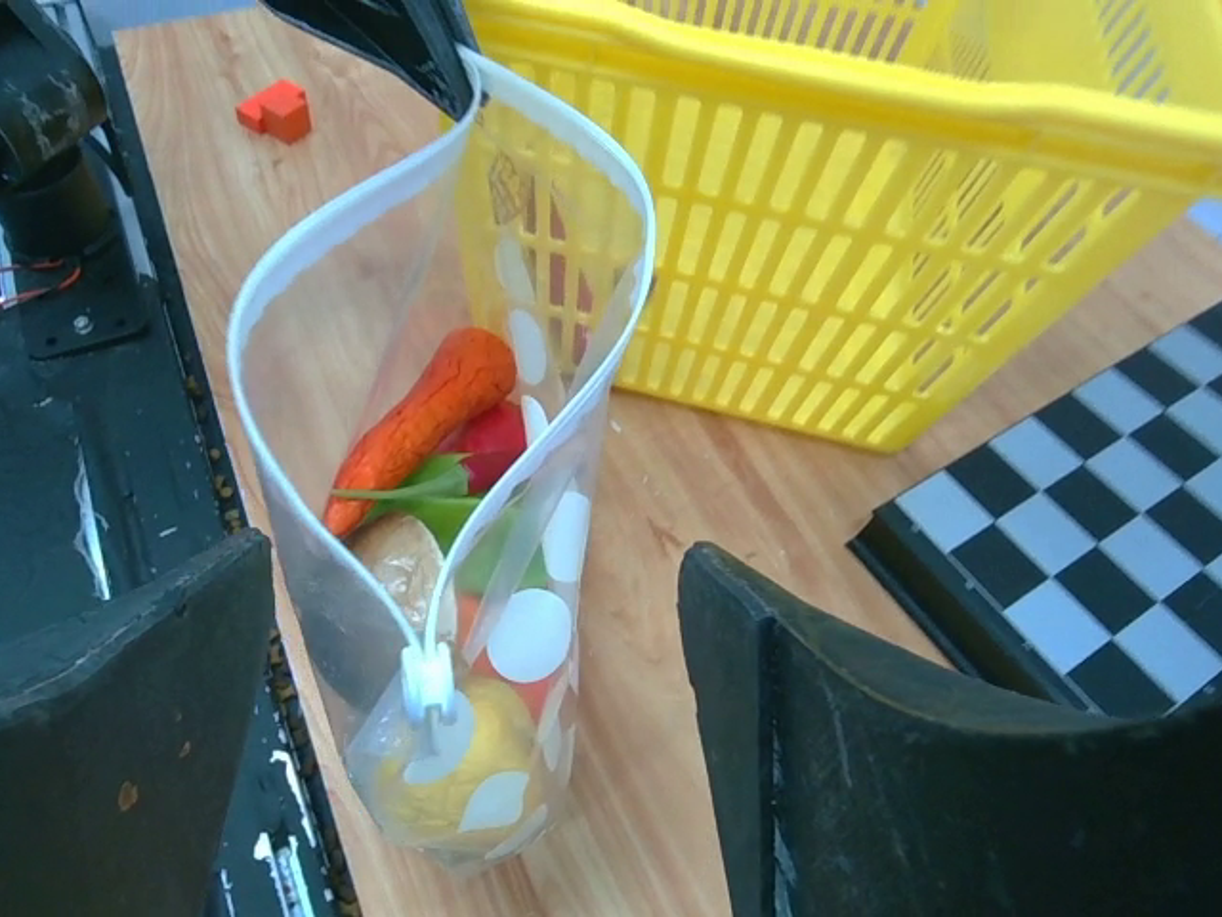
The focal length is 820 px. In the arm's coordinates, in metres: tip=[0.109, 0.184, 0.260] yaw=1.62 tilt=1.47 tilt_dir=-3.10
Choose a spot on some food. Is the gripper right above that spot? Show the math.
Food: pixel (466, 381)
Going straight down, the gripper lands at: (463, 815)
Gap right in the image ≈ -0.004 m
Gap up in the image ≈ 0.147 m
Image right, in the arm's axes = (cos(yaw), sin(yaw)) = (cos(1.62), sin(1.62)) = (-0.049, 0.999)
Image up, in the arm's axes = (-sin(yaw), cos(yaw)) = (-0.999, -0.049)
Move = gap right · image right + gap up · image up = -0.004 · (-0.049, 0.999) + 0.147 · (-0.999, -0.049) = (-0.147, -0.011) m
Target = tip + move = (0.109, 0.184) + (-0.147, -0.011) = (-0.038, 0.173) m
Length of the move = √((-0.147)² + (-0.011)²) = 0.147 m
Lined up (within 0.02 m)? 0.147 ≥ 0.02, so no
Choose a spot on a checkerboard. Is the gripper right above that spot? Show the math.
Checkerboard: pixel (1102, 554)
Going straight down, the gripper lands at: (463, 815)
Gap right in the image ≈ 0.311 m
Gap up in the image ≈ 0.114 m
Image right, in the arm's axes = (cos(yaw), sin(yaw)) = (cos(1.62), sin(1.62)) = (-0.049, 0.999)
Image up, in the arm's axes = (-sin(yaw), cos(yaw)) = (-0.999, -0.049)
Move = gap right · image right + gap up · image up = 0.311 · (-0.049, 0.999) + 0.114 · (-0.999, -0.049) = (-0.129, 0.305) m
Target = tip + move = (0.109, 0.184) + (-0.129, 0.305) = (-0.020, 0.489) m
Length of the move = √((-0.129)² + 0.305²) = 0.331 m
Lined up (within 0.02 m)? 0.331 ≥ 0.02, so no
